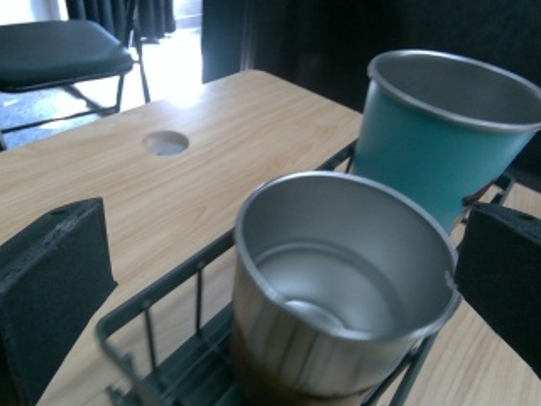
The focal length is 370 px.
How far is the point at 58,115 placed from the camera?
4.620 feet

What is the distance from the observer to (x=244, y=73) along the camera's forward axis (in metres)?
0.55

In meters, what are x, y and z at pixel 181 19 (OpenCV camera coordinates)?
(-0.584, -1.203, 2.353)

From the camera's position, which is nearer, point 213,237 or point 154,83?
point 213,237

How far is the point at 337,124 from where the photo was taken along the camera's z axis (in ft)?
1.55

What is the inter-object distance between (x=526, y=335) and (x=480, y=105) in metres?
0.17

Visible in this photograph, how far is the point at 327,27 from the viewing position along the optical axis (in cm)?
138.9

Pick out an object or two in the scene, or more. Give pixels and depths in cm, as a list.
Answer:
- shiny steel cup [342,279]: 18.7 cm

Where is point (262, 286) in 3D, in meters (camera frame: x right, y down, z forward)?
(-0.002, 0.024, 0.107)

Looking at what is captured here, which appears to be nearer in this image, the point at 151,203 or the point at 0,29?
the point at 151,203

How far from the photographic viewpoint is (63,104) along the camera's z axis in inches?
57.95

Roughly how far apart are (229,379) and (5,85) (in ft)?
3.07

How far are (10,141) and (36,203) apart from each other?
1.24m

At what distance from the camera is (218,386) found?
16.7 cm

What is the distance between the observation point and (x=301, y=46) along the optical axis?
1.49m

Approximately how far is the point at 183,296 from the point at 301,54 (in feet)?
4.71

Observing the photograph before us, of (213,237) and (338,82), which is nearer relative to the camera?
(213,237)

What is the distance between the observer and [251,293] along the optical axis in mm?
115
